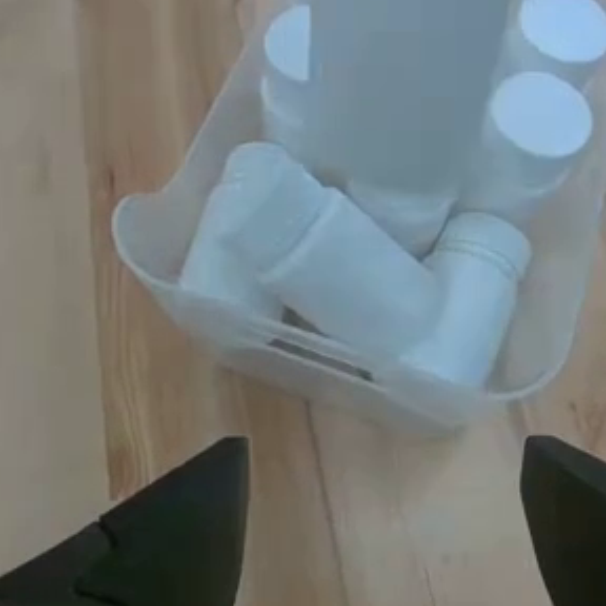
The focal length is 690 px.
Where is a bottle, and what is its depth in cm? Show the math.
Position in the image: (327, 259)
Endpoints: (245, 188), (417, 339)
Span in pixels = √((417 - 245)² + (339 - 188)²) = 229 px
Real span ≈ 7.6 cm
Depth = focal length × real span / span in pixels = 690 × 7.6 / 229 = 22.9 cm
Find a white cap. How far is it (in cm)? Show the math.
Position in the image: (480, 234)
Endpoints: (446, 226), (531, 258)
Span in pixels = √((531 - 446)² + (258 - 226)²) = 91 px
Real span ≈ 3.4 cm
Depth = focal length × real span / span in pixels = 690 × 3.4 / 91 = 25.8 cm
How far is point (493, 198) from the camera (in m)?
0.249
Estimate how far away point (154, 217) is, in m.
0.285
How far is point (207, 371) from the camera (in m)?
0.269
